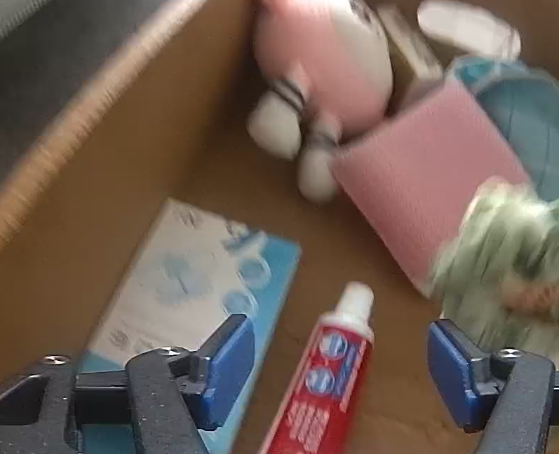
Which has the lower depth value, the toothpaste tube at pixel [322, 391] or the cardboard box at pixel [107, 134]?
cardboard box
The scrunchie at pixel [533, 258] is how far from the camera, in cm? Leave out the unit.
15.1
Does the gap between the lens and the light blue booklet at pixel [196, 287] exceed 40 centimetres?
No.
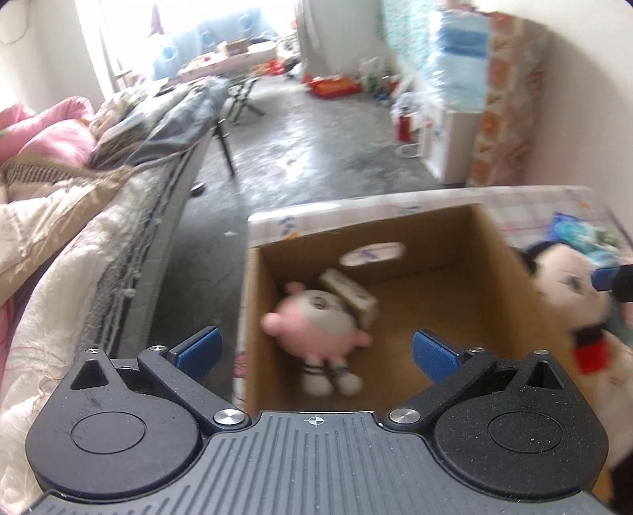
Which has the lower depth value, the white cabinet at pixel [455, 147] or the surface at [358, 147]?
white cabinet at pixel [455, 147]
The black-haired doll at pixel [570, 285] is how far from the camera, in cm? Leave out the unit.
24.0
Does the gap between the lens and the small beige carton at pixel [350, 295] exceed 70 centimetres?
No.
